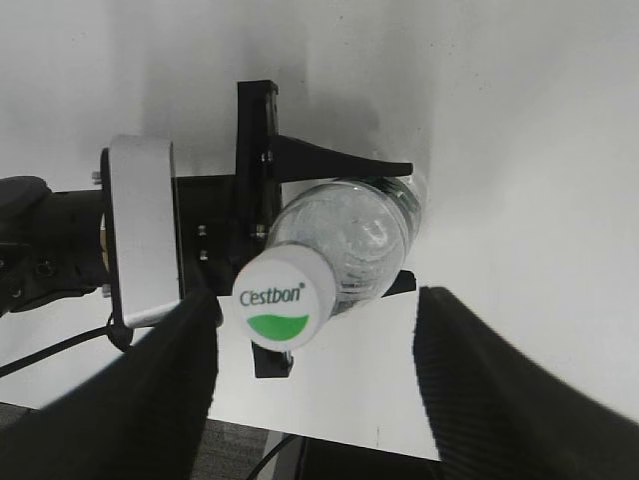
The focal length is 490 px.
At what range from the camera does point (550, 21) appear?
26.6 centimetres

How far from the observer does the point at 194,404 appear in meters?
0.101

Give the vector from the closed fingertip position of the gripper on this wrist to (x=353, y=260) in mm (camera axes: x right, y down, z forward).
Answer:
(14, -10, 81)

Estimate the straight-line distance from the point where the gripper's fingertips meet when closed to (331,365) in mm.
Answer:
250

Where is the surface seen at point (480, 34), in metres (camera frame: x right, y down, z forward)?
(0.089, -0.105, 0.277)

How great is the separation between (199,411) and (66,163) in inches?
13.45

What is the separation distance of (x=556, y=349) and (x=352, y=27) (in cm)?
23.4

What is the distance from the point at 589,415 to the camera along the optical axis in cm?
6.9

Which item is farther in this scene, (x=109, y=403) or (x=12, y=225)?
(x=12, y=225)

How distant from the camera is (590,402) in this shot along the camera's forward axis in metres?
0.074

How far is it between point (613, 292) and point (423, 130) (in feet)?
0.479

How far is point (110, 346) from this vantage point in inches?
16.47

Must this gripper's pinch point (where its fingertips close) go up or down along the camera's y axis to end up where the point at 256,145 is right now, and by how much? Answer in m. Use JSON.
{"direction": "up", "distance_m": 0.066}

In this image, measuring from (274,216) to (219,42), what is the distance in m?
0.138

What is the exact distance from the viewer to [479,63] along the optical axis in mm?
281

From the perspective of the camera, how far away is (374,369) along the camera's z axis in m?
0.349

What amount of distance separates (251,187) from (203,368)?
153mm

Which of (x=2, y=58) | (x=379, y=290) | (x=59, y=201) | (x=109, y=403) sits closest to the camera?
(x=109, y=403)

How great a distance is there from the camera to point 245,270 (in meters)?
0.152

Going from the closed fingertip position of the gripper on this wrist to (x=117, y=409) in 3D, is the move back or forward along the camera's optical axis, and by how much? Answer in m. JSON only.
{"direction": "back", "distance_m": 0.050}

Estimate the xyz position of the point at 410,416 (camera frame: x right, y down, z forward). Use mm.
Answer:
(63, 138, 350)

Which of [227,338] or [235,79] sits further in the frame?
[227,338]

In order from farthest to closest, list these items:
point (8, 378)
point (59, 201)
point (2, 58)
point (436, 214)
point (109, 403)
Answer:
point (8, 378), point (2, 58), point (436, 214), point (59, 201), point (109, 403)

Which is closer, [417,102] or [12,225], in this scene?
[12,225]

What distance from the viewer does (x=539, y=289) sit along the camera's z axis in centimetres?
30.2

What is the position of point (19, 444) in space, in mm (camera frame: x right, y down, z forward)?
(-38, 28, 62)

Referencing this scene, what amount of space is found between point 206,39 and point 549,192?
0.773 feet
